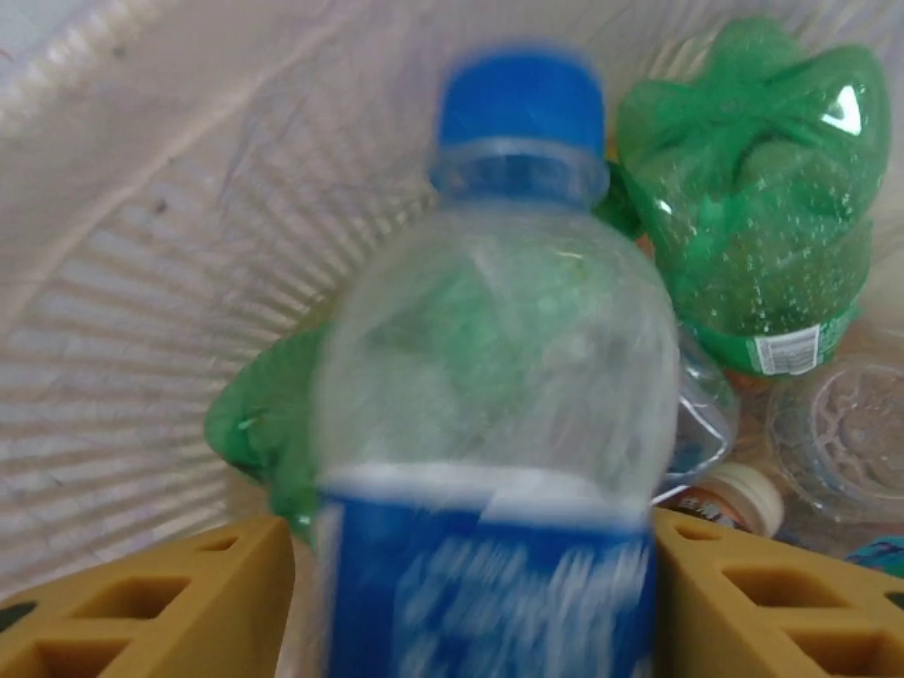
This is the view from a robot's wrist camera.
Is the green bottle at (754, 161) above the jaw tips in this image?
yes

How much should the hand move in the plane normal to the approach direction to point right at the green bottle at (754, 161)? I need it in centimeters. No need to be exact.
7 cm right, then 5 cm up

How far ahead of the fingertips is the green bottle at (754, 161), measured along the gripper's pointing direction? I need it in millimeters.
approximately 59 mm

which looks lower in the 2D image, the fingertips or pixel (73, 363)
the fingertips

